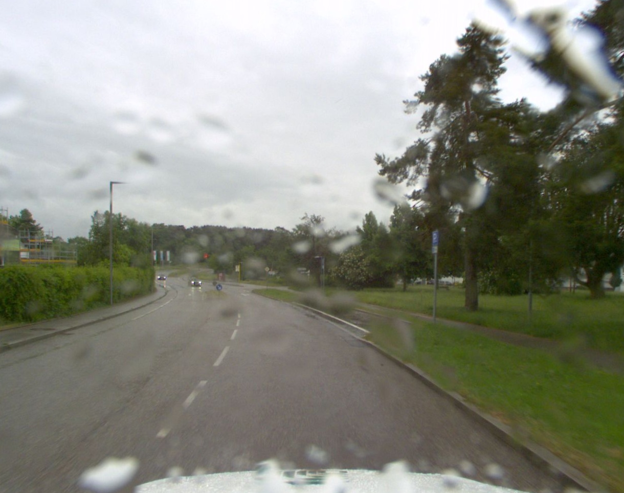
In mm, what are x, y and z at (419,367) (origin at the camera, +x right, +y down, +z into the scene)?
(1792, 2000, 8213)

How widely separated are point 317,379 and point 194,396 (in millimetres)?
2028

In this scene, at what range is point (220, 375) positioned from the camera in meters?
8.31

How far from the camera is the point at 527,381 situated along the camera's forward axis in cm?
708

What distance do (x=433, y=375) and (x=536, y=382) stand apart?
55.1 inches

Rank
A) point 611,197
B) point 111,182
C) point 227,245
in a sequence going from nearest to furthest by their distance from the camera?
point 611,197 < point 111,182 < point 227,245

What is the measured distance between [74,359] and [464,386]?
27.0 ft

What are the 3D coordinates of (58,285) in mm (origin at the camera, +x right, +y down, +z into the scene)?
(-11205, 1734, 21534)

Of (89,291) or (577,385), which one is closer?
(577,385)

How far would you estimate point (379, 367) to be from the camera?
28.3 ft

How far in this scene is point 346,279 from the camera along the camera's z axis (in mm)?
50432

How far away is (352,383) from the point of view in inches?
289

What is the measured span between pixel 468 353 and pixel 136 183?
91.6 feet

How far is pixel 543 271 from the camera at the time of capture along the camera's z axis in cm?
1577

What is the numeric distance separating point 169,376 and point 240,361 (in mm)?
1655

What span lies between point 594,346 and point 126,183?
2888cm

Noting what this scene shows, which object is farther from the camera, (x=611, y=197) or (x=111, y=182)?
(x=111, y=182)

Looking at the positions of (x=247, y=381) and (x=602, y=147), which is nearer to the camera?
(x=247, y=381)

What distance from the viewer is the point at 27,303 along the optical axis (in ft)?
59.3

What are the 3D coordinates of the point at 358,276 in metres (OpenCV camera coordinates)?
(4.65, 3.04, 49.43)

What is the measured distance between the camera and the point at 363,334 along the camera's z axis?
13.7 meters

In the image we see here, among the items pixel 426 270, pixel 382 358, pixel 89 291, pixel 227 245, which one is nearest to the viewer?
pixel 382 358

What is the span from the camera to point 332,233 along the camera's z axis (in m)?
57.3
